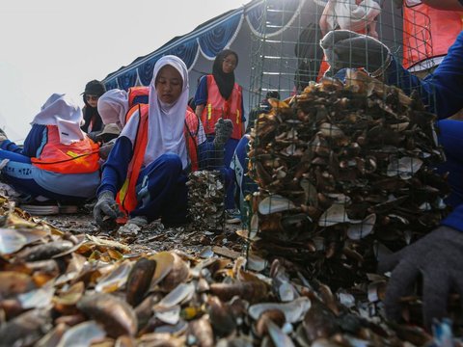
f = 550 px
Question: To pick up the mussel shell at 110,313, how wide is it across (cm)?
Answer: 3.5

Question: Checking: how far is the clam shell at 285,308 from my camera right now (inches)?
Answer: 27.7

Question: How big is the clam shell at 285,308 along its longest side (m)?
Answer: 0.079

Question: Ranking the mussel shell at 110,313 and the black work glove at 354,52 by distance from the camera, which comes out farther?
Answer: black work glove

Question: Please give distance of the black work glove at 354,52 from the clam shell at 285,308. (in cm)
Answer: 52.3

